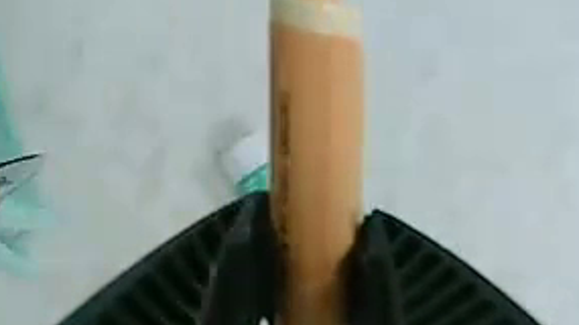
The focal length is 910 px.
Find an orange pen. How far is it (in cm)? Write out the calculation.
Pixel: (313, 204)
Endpoints: (277, 232), (356, 232)
Size in pixels = 356 - 277 = 79 px
True size ≈ 1.2 cm
Depth = focal length * true size / size in pixels = 910 * 1.2 / 79 = 13.8 cm
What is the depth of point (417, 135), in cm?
42.7
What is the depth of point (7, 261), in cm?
35.8
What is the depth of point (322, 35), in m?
0.13
